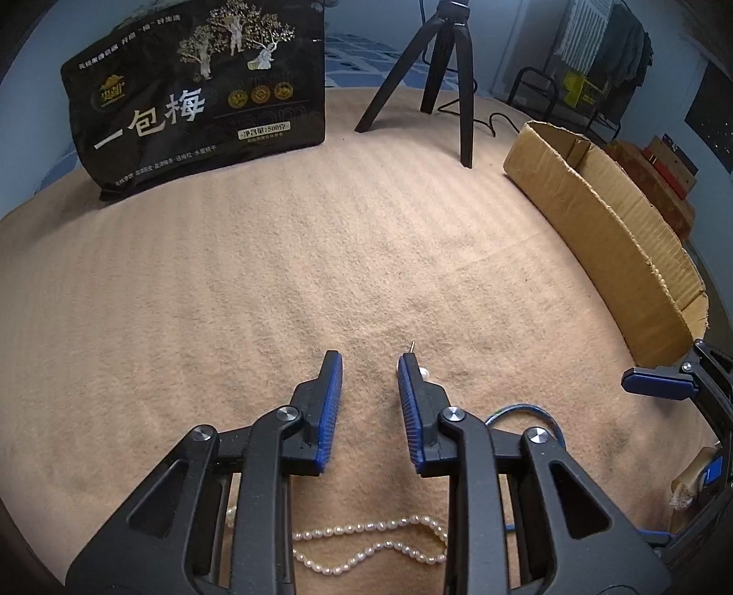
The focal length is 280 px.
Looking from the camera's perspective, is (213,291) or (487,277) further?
(487,277)

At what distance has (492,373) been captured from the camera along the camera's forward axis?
0.454 ft

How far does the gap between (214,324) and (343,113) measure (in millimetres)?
277

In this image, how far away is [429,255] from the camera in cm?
17.8

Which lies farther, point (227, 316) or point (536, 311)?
point (536, 311)

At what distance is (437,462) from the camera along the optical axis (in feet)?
0.212

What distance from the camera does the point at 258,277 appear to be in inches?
6.06

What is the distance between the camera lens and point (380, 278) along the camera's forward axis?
16.4cm

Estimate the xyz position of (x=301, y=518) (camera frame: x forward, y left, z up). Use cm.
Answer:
(9.0, 2.9, -10.0)

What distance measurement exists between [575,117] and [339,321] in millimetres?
3047

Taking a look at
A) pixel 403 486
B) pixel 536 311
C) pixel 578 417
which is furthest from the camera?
pixel 536 311

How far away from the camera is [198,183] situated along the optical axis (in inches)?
7.63

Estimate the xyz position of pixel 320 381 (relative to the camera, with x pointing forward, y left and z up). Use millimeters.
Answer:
(98, 17, -33)

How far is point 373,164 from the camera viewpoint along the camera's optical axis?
0.230 meters

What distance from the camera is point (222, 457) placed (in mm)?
62

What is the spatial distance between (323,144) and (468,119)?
14.8cm

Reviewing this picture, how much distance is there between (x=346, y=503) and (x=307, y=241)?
147 millimetres

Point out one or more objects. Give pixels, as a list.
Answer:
- earrings [425, 373]
- necklace [367, 545]
